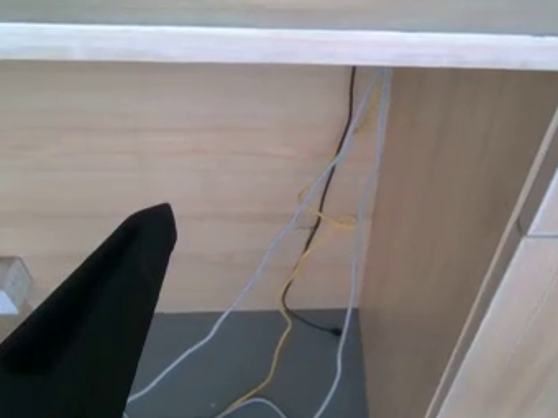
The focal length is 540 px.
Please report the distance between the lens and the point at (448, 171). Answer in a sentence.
The distance from the camera to the point at (448, 171) is 20.8 in.
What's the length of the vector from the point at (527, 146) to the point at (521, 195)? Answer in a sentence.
The direct distance between the point at (527, 146) and the point at (521, 195) works out to 1.4 in.
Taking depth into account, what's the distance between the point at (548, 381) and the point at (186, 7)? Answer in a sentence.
From the point at (548, 381) to the point at (186, 7) it is 18.7 in.
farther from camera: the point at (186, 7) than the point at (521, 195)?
No.
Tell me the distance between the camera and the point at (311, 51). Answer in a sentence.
From the lens, the point at (311, 51) is about 11.1 in away.
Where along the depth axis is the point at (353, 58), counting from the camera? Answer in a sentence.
The camera is separated from the point at (353, 58) by 11.3 in.
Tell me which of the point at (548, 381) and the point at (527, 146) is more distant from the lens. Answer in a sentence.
In terms of distance to the camera, between the point at (548, 381) and the point at (527, 146) the larger belongs to the point at (548, 381).
